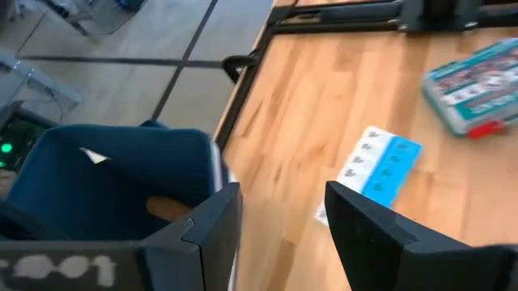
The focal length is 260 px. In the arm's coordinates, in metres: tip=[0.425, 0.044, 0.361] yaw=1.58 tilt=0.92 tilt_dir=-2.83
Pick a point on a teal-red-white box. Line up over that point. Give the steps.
Teal-red-white box: at (470, 87)
Where the gripper would land: (353, 268)
Error right in the image ≈ 0.222 m
Error up in the image ≈ 0.245 m
Image right, in the arm's axes = (cos(yaw), sin(yaw)) = (cos(1.58), sin(1.58)) = (-0.009, 1.000)
Image up, in the arm's axes = (-sin(yaw), cos(yaw)) = (-1.000, -0.009)
Move = error right × image right + error up × image up = 0.222 × (-0.009, 1.000) + 0.245 × (-1.000, -0.009) = (-0.247, 0.220) m
Goal = tip + move = (0.425, 0.044) + (-0.247, 0.220) = (0.178, 0.264) m
Length of the move = √((-0.247)² + 0.220²) = 0.331 m
Lined up before moving (within 0.02 m)? 0.331 ≥ 0.02, so no
